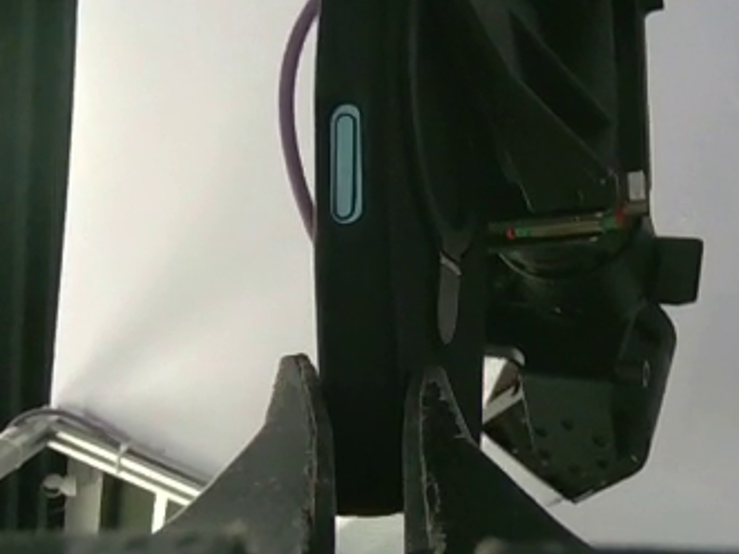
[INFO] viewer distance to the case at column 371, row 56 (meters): 0.14
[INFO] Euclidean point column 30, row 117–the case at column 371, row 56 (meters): 2.80
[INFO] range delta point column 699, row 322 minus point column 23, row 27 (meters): -1.81
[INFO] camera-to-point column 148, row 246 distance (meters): 0.95
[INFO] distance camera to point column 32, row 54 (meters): 2.62
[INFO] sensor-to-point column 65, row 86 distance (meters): 2.79
